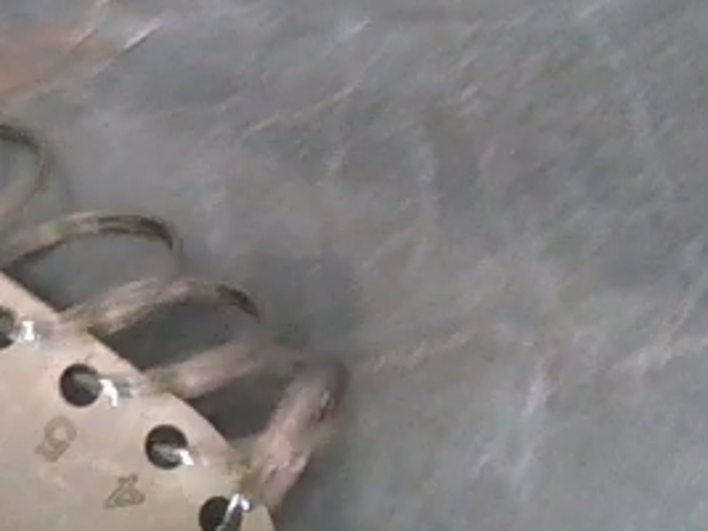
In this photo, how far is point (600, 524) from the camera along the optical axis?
0.395 ft

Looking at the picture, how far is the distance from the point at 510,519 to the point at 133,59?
0.221 ft

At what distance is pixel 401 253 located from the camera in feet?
0.393

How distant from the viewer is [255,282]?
117 millimetres

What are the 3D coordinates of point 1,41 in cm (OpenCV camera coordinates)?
(-4.0, -2.6, 11.6)

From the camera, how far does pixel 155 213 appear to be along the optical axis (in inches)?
4.58

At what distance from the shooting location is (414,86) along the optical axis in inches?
4.79

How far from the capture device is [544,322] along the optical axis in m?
0.121

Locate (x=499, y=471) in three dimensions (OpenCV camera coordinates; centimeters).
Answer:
(1.6, 2.3, 11.9)

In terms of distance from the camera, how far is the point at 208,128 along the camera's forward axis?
11.8cm

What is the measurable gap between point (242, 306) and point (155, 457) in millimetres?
20

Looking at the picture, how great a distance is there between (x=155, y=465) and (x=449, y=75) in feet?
0.181

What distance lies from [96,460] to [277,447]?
0.067 ft

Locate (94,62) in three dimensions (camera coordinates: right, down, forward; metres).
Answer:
(-0.030, -0.023, 0.117)

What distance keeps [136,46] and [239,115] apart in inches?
0.56

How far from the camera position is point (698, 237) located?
0.124 m

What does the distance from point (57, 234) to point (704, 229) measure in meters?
0.073

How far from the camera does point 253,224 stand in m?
0.118
